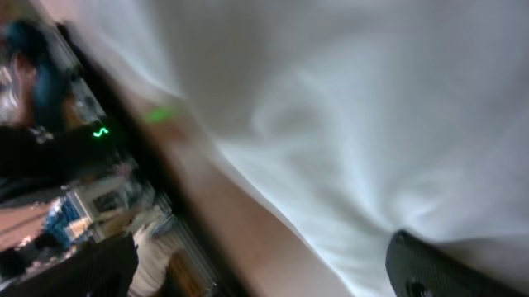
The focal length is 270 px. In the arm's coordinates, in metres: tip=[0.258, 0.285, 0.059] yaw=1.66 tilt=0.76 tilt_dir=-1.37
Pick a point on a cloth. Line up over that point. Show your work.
Cloth: pixel (355, 96)
Where the gripper would land: (351, 169)
Error right in the picture ≈ -0.005 m
Error up in the picture ≈ 0.038 m
Picture right, in the arm's axes = (cos(yaw), sin(yaw)) = (cos(1.66), sin(1.66)) = (-0.089, 0.996)
Picture up, in the arm's axes = (-sin(yaw), cos(yaw)) = (-0.996, -0.089)
Move = error right * picture right + error up * picture up = -0.005 * (-0.089, 0.996) + 0.038 * (-0.996, -0.089) = (-0.037, -0.008) m
New position = tip + move = (0.258, 0.285) + (-0.037, -0.008) = (0.221, 0.277) m
Distance to move = sqrt((-0.037)^2 + (-0.008)^2) = 0.038 m
Lined up to begin with (within 0.02 m)? 0.038 >= 0.02, so no
